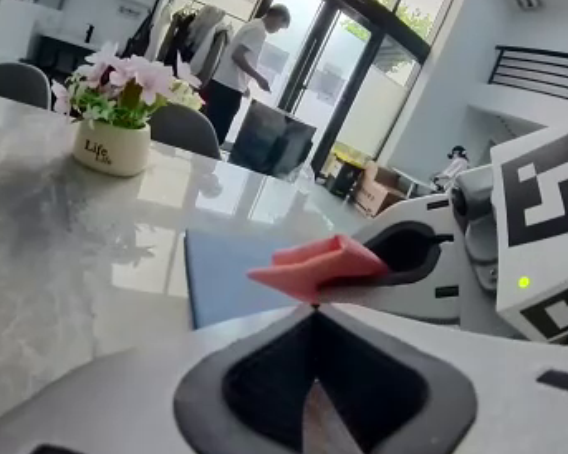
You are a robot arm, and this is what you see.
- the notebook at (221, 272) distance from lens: 0.284 meters
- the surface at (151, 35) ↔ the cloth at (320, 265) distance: 2.850 meters
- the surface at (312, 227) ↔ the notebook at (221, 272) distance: 0.253 meters
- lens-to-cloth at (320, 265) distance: 0.160 meters
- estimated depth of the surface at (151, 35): 1.875 meters
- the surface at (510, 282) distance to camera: 0.075 meters
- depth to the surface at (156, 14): 1.836 meters
